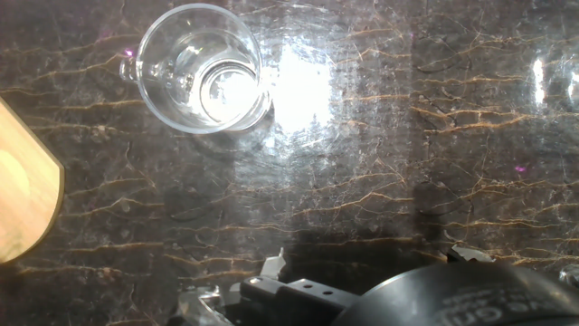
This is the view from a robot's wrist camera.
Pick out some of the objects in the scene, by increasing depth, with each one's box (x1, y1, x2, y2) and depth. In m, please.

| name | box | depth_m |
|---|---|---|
| wooden board | [0, 99, 64, 264] | 0.418 |
| clear glass mug | [119, 4, 271, 134] | 0.421 |

